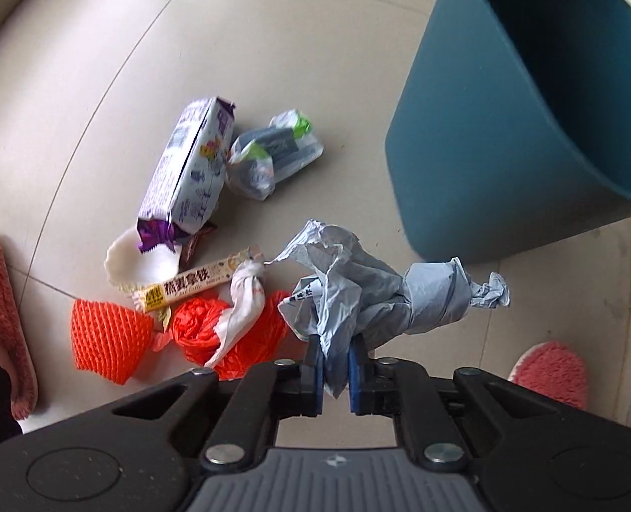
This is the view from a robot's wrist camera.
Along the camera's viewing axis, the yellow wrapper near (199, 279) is 15 in out.
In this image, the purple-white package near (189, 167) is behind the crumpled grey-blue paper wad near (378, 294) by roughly 8 in.
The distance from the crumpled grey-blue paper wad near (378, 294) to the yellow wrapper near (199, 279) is 11 in.
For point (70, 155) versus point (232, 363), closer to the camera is point (232, 363).
